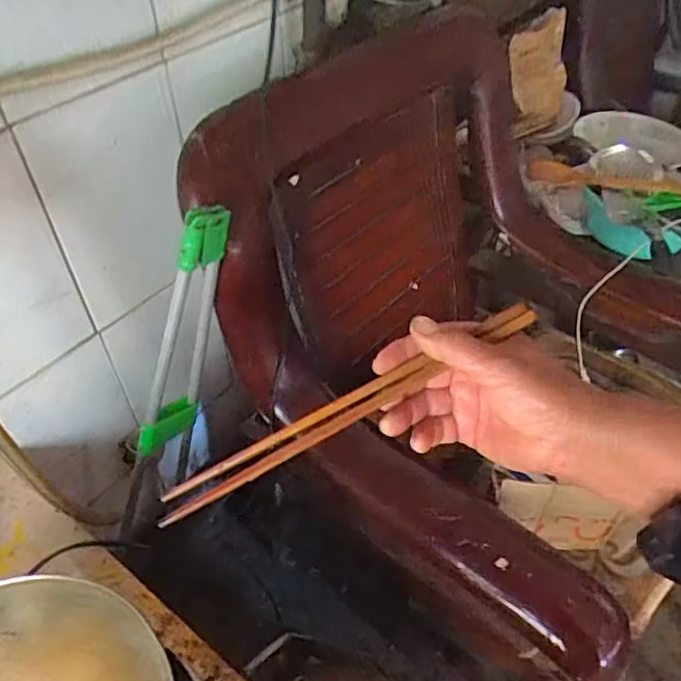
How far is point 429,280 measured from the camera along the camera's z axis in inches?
46.19

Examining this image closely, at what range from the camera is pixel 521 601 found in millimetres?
709

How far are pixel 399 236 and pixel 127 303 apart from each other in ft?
1.819

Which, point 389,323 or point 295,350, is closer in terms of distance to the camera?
point 295,350

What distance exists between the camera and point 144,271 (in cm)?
85.5

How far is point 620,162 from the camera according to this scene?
1.223 meters

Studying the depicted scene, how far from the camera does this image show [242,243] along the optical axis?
0.782m

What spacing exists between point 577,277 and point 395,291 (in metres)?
0.379

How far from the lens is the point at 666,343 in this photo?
113.2cm

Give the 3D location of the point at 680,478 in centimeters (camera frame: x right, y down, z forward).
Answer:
(18.7, 7.6, 33.5)

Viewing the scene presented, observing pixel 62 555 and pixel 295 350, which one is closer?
pixel 62 555

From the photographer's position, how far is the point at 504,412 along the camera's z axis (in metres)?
0.355

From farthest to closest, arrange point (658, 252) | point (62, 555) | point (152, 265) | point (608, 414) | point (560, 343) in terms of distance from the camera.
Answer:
point (560, 343) → point (658, 252) → point (152, 265) → point (62, 555) → point (608, 414)

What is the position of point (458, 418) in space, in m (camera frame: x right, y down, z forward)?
(0.078, 0.052, 0.401)

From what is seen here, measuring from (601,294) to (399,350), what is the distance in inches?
32.94

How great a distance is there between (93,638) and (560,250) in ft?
3.361

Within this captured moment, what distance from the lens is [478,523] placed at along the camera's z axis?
75.7cm

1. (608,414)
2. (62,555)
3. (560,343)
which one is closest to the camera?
(608,414)

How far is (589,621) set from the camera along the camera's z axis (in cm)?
69.7

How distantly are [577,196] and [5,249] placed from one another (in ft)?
3.286

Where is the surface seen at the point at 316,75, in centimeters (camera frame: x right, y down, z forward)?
(-4.2, -46.0, 105.7)

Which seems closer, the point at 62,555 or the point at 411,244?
the point at 62,555

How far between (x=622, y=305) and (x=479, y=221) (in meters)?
0.306
